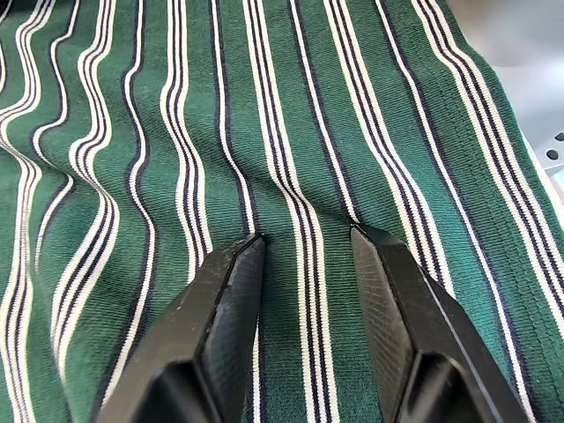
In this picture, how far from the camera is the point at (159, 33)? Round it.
5 in.

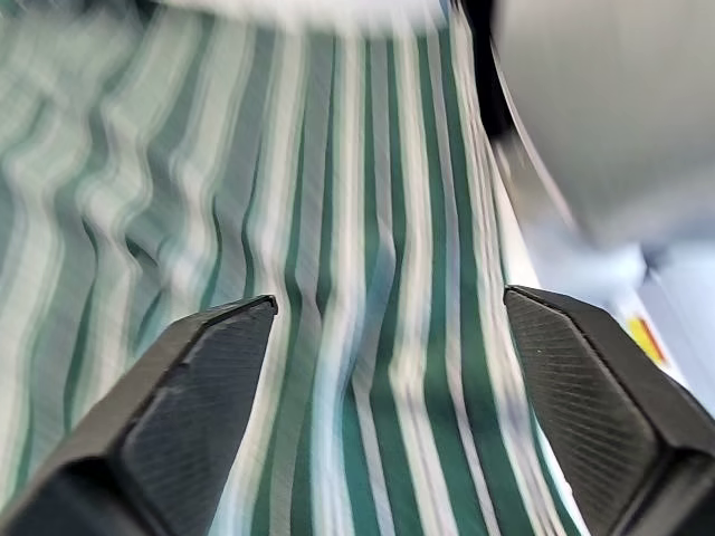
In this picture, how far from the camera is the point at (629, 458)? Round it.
2 in.

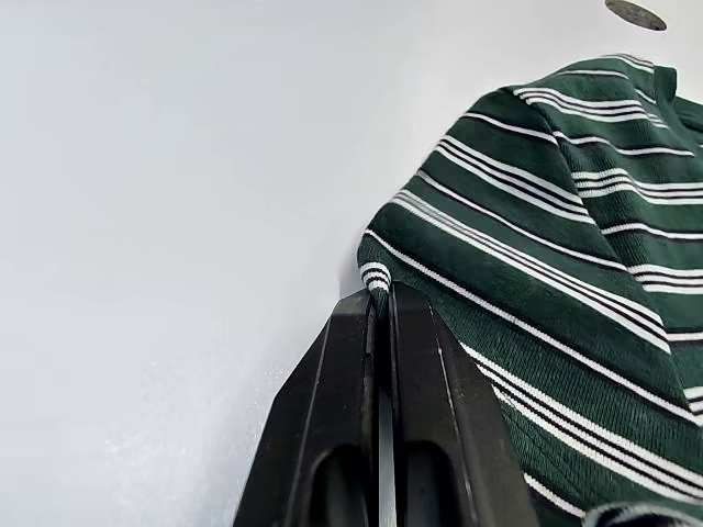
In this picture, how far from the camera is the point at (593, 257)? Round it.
5 in.

